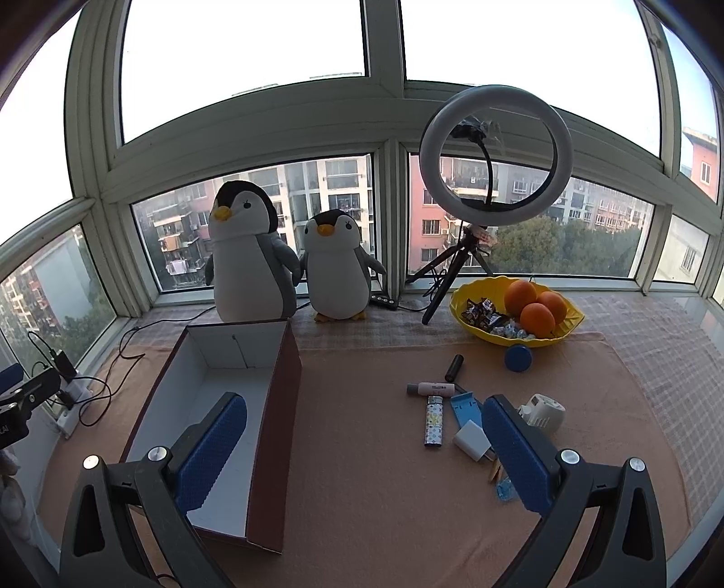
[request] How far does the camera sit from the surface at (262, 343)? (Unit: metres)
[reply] roughly 0.426 metres
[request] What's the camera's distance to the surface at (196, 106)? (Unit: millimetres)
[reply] roughly 380 millimetres
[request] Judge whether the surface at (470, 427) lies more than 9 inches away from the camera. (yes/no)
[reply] yes
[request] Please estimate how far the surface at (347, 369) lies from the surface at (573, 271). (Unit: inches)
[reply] roughly 27.4 inches
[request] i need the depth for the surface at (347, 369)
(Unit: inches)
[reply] roughly 17.9 inches
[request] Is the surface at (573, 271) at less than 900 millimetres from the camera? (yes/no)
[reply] yes
